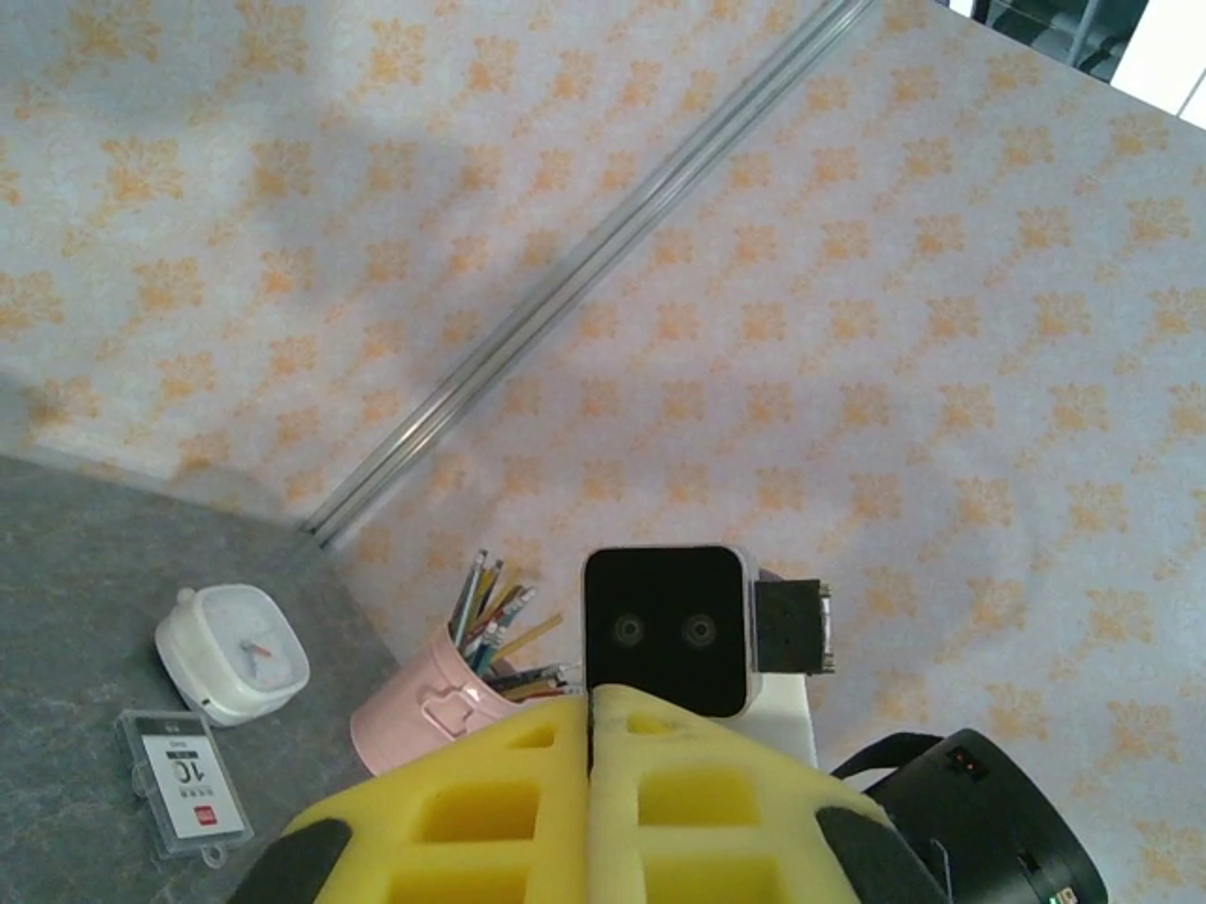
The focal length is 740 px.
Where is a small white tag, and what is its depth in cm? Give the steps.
Location: (198, 799)
Opposite edges: (163, 794), (221, 772)
Span in the image = √((221 − 163)² + (794 − 772)²) = 62 px
True span ≈ 3.7 cm
Distance from the camera = focal length × true span ÷ span in the image = 740 × 3.7 ÷ 62 = 44.2 cm
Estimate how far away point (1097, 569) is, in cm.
64.8
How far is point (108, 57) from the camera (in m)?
0.438
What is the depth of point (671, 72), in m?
0.768
